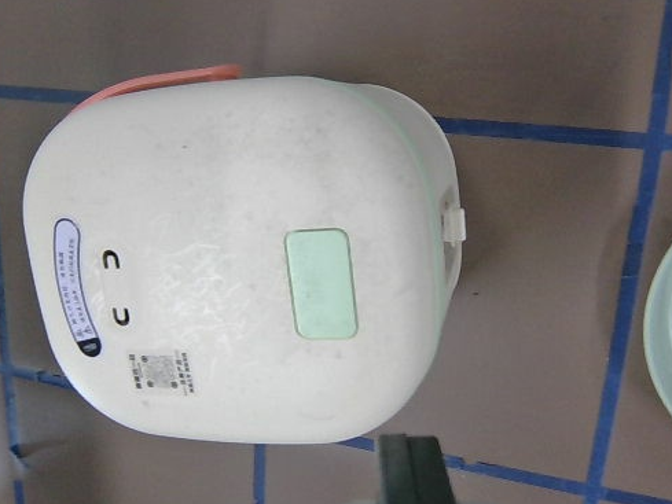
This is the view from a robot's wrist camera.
the spot at pixel 641,242 distance to camera (millimeters)	384
range to the spot at pixel 131,201 (millimeters)	266
estimated depth of the spot at pixel 506,127 (millimeters)	392
